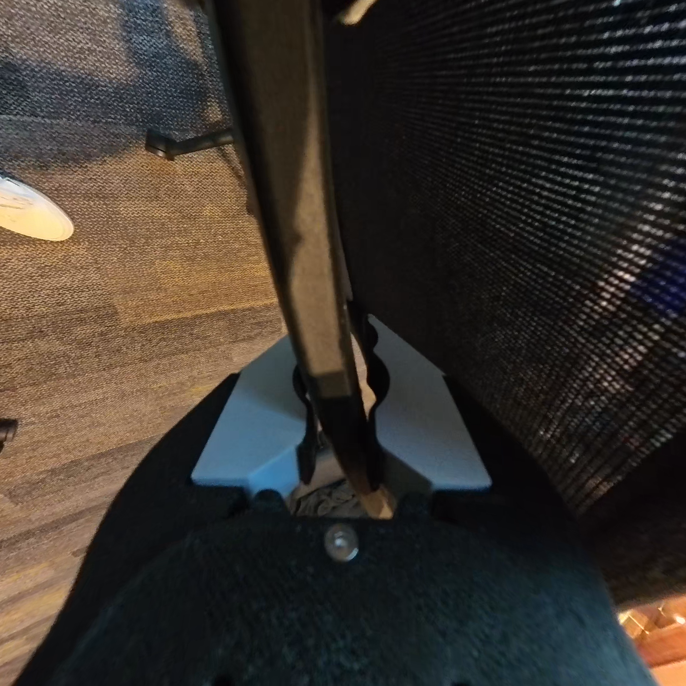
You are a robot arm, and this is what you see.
(1) What's the range from the camera to the spot at (13, 358)?
a: 3.1 inches b: 14.4 inches c: 6.6 inches d: 31.1 inches
Solution: d: 31.1 inches
(2) Please tell me whether the spot at (241, 609) or the spot at (242, 467) is farther from the camera.
a: the spot at (242, 467) b: the spot at (241, 609)
Solution: a: the spot at (242, 467)
(3) Give me the depth of the spot at (367, 449).
a: 3.3 inches b: 1.5 inches
Solution: a: 3.3 inches
(4) the spot at (21, 352) or the spot at (625, 193) nearer to camera
a: the spot at (625, 193) b: the spot at (21, 352)
Solution: a: the spot at (625, 193)
(5) What's the distance from my viewpoint to the spot at (669, 570)?
a: 4.8 inches b: 8.6 inches c: 2.7 inches
Solution: c: 2.7 inches
(6) Estimate, in the real 3D scene, the distance from the spot at (13, 358) to the spot at (367, 449).
a: 86.9 inches b: 45.4 inches
Solution: b: 45.4 inches
